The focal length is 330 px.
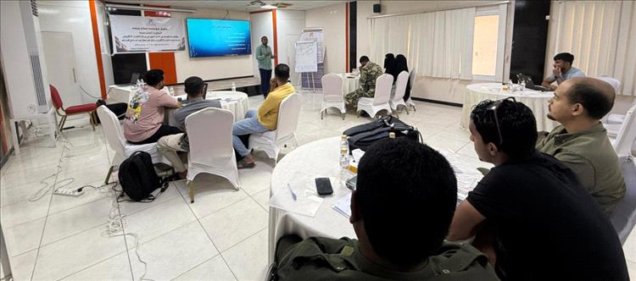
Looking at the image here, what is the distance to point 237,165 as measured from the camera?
12.2 feet

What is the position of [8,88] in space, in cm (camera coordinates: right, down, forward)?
(-408, -69, 437)

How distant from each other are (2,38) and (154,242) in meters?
3.96

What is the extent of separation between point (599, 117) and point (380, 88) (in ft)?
14.4

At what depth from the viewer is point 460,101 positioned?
7066 millimetres

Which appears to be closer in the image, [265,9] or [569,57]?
[569,57]

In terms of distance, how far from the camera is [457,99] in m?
7.13

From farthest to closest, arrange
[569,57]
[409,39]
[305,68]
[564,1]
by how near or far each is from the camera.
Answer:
[305,68] → [409,39] → [564,1] → [569,57]

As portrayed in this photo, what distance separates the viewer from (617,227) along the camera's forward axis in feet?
4.41

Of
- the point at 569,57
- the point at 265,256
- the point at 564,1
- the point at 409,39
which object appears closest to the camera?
the point at 265,256

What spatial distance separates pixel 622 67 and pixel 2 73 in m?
8.75

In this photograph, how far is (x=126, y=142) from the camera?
327 centimetres

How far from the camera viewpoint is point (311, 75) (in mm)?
10094

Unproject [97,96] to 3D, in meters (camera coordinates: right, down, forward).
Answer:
(-4.62, -0.91, 6.93)

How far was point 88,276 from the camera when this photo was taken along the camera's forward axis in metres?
2.02

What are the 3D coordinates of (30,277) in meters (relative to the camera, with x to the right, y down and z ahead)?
(-1.76, 0.84, 2.03)

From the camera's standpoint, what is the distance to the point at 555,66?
14.0 ft

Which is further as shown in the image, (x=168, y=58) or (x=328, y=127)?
(x=168, y=58)

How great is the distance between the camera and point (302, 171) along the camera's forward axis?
1803 mm

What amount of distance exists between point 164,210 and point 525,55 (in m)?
6.22

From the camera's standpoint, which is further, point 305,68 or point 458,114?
point 305,68

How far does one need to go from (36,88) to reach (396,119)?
502 centimetres

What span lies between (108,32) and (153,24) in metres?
1.09
